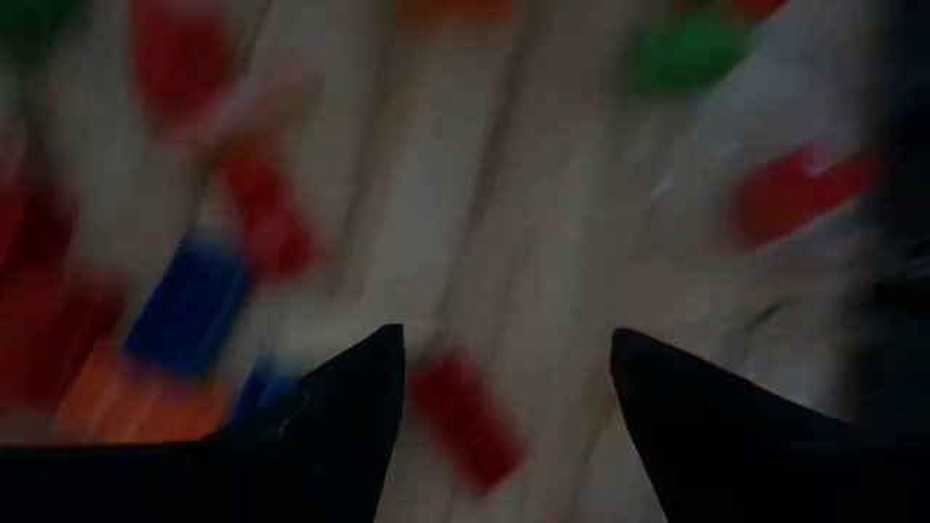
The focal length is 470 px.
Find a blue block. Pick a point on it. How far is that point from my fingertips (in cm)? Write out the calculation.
Where the fingertips would meet: pixel (512, 343), depth ≈ 10.9 cm
Blue block: pixel (185, 320), depth ≈ 22.8 cm
Forward = object depth - fingertip depth = 22.8 - 10.9 = 11.9 cm
Right of the fingertips ≈ -14.8 cm
Down from the fingertips ≈ 0.9 cm
Distance = sqrt(forward^2 + right^2 + down^2) = sqrt(11.9^2 + (-14.8)^2 + 0.9^2) = 19.0 cm
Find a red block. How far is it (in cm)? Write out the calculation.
Position in the image: (451, 397)
Opposite edges: (430, 366), (505, 478)
Size in the image = sqrt((505 - 430)^2 + (478 - 366)^2) = 135 px
Real size ≈ 7.0 cm
Distance from the camera = focal length * real size / size in the image = 470 * 7.0 / 135 = 24.4 cm
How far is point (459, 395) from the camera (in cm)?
25.3
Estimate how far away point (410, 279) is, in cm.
26.2
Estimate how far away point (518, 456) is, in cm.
25.3
